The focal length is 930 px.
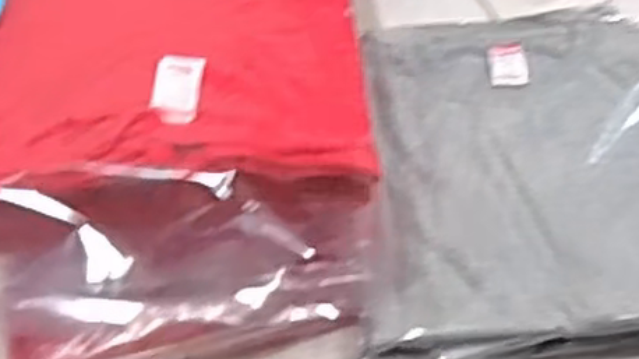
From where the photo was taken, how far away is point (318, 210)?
1.992 ft

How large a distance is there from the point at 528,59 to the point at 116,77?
384 mm

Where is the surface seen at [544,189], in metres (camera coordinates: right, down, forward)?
(0.187, 0.008, 0.761)

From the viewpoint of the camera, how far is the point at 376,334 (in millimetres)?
718

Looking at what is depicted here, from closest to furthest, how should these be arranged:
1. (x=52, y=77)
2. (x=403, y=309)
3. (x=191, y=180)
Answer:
1. (x=191, y=180)
2. (x=52, y=77)
3. (x=403, y=309)

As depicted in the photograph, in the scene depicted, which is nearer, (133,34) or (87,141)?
(87,141)

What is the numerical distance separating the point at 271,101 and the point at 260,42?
0.079m

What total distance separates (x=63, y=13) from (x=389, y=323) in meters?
0.344

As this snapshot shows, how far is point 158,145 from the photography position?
60.2cm

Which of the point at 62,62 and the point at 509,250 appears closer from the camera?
the point at 62,62

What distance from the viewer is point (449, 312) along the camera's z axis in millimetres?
722

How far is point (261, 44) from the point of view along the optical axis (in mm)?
685

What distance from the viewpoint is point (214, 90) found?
0.635 m

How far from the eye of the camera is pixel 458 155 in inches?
31.50

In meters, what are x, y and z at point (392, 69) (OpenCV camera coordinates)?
(0.068, -0.102, 0.849)

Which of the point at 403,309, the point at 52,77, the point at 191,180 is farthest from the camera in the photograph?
the point at 403,309

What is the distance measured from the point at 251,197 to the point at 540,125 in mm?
331

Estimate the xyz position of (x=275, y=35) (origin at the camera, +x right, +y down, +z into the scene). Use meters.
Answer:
(-0.033, -0.109, 0.694)

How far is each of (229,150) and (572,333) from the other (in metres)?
0.291

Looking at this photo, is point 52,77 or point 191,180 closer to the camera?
point 191,180

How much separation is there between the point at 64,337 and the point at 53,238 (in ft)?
0.411

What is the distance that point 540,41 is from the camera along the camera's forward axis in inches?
33.37

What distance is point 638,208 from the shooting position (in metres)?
0.745
